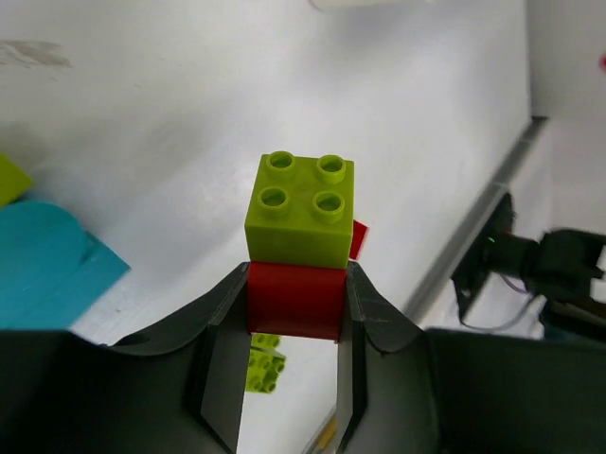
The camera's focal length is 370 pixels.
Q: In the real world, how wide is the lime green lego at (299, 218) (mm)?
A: 32 mm.
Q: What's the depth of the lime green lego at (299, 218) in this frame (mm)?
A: 115 mm.
